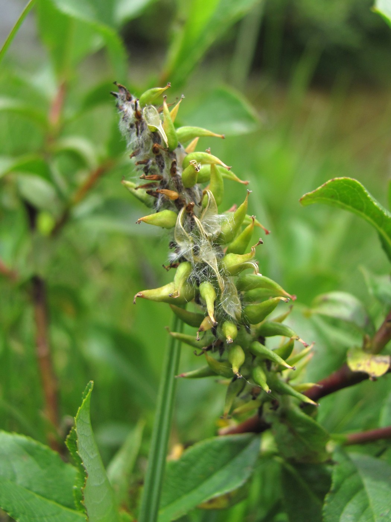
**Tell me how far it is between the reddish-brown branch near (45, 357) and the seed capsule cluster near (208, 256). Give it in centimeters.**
Estimated: 6.9 cm.

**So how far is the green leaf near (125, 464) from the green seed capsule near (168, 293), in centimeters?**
Around 4.0 cm, point to point.

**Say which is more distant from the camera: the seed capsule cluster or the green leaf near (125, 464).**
The green leaf is deeper.

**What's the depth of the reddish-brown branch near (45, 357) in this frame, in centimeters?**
14.1 cm.

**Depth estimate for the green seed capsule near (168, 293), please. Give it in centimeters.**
8.1 cm or so.

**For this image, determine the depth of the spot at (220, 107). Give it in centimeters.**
The depth is 15.5 cm.

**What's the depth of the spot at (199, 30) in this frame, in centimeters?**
Around 14.7 cm.

